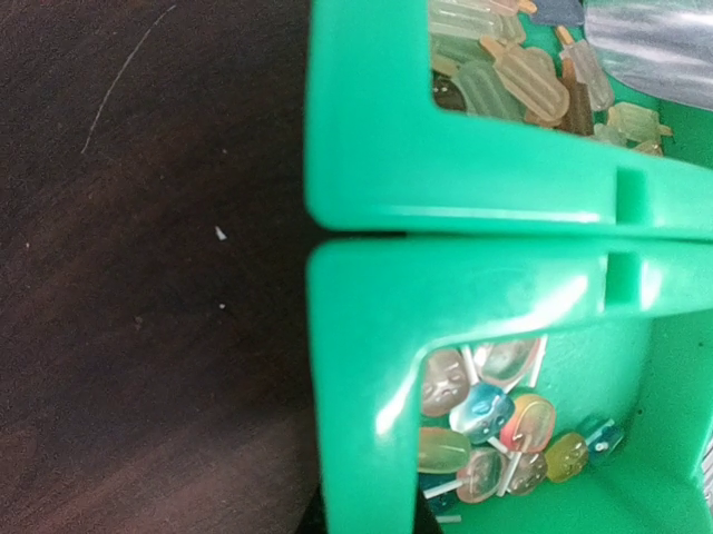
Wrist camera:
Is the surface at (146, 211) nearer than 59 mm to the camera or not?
no

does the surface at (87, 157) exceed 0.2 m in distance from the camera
no

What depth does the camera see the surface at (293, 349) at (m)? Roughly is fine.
0.11

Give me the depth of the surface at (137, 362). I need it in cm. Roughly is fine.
10

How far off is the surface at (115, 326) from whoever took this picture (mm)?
101

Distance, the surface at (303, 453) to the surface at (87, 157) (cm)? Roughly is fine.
12

